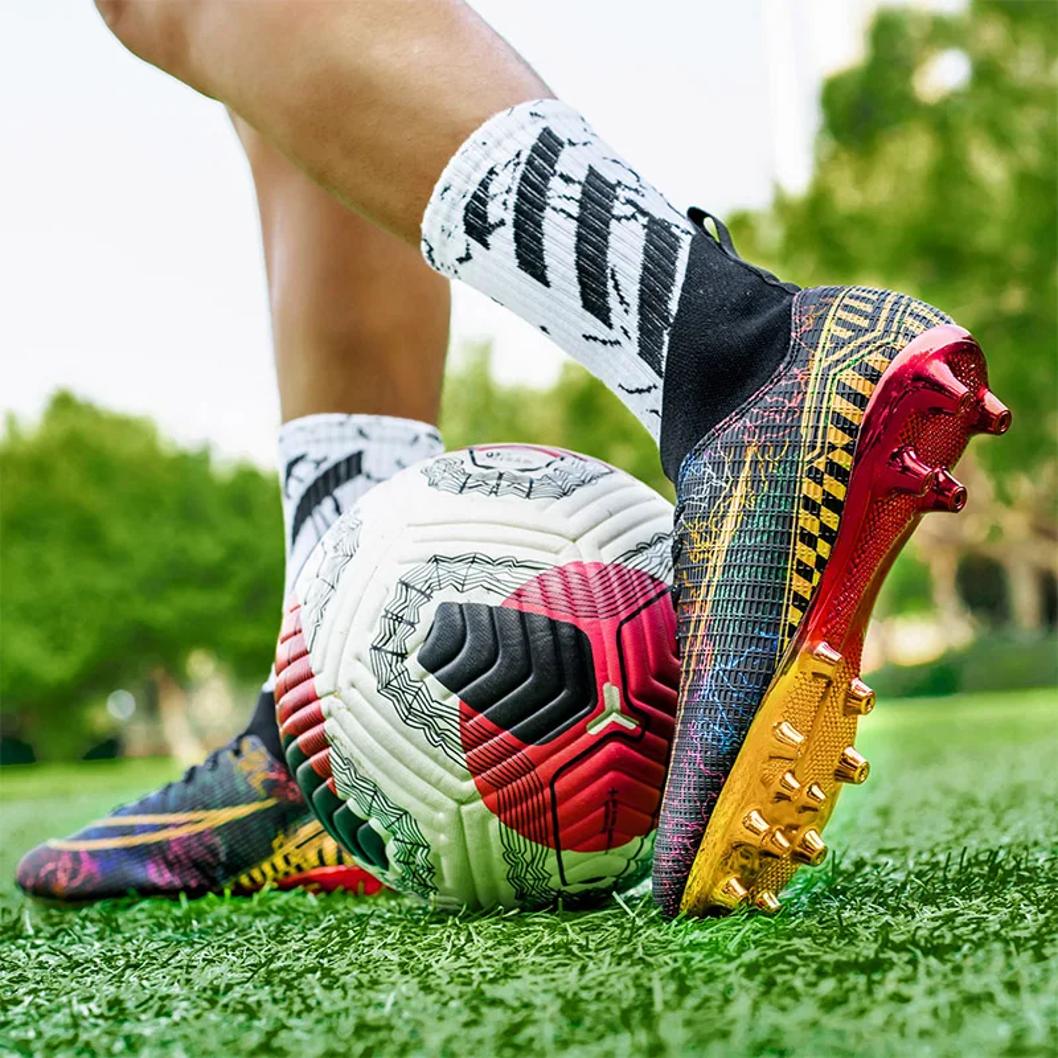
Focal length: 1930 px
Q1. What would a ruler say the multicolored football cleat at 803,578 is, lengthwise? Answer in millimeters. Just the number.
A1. 274

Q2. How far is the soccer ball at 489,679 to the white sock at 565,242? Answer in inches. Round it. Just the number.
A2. 8

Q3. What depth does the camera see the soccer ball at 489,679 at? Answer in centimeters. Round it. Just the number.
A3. 89

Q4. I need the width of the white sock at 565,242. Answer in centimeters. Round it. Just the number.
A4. 8

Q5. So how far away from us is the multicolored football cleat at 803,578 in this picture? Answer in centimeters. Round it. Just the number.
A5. 81

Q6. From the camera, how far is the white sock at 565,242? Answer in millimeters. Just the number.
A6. 860

